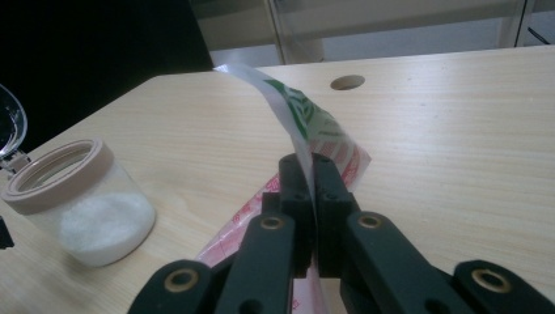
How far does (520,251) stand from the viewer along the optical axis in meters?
0.18

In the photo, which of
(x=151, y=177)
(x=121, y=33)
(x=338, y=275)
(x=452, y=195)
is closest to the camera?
(x=338, y=275)

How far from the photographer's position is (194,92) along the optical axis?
55.9cm

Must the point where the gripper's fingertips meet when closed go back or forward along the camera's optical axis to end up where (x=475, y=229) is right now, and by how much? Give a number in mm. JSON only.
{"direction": "forward", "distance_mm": 82}

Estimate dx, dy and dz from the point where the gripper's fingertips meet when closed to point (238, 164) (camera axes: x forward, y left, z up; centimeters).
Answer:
(21.7, 5.3, -0.2)

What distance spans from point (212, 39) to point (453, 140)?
6.538 feet

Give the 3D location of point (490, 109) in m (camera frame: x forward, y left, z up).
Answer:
(0.287, -0.217, 0.049)

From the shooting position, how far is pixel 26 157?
0.25m

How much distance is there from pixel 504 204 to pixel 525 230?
23 mm

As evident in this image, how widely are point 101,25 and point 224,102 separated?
0.79 metres

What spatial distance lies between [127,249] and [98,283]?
0.03 meters

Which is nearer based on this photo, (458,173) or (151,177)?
(458,173)

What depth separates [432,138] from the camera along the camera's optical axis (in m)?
0.28

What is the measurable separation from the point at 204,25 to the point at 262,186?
1946mm

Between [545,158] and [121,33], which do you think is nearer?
[545,158]

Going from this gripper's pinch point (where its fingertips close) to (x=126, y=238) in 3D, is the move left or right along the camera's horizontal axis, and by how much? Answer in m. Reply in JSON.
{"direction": "left", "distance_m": 0.145}

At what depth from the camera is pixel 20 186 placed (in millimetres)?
224

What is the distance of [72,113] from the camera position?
2.890 feet

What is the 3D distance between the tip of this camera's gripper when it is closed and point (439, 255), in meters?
0.14

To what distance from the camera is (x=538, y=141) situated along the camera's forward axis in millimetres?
238

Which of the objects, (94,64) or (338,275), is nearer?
(338,275)

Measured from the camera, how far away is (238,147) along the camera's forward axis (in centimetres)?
35.8

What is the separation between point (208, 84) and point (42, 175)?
0.37 metres

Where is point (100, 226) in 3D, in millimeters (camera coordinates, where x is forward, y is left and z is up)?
(237, 148, -59)

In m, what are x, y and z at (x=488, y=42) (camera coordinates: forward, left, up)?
(1.433, -1.076, 0.582)

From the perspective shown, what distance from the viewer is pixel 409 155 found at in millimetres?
267

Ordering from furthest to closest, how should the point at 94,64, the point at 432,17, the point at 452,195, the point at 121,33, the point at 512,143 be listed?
1. the point at 432,17
2. the point at 121,33
3. the point at 94,64
4. the point at 512,143
5. the point at 452,195
